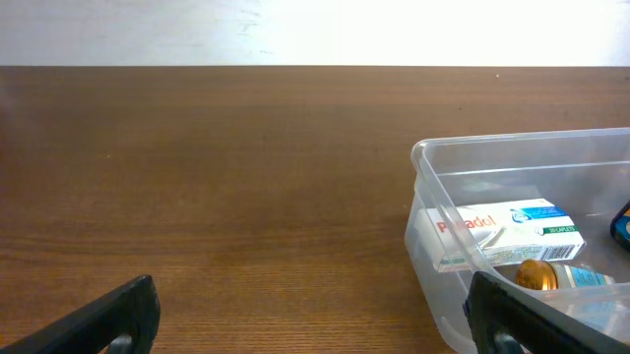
**Question:** how far to the small bottle at column 541, row 275 from the fingertips
[cm] A rough figure will do.
**Answer:** approximately 21 centimetres

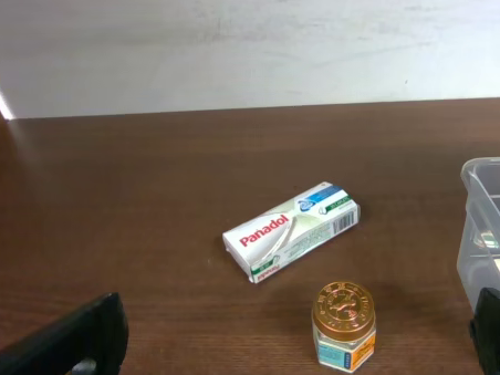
**Question:** how far to the jar at column 342, row 308 from the fingertips
[cm] A rough figure will do.
**Answer:** approximately 14 centimetres

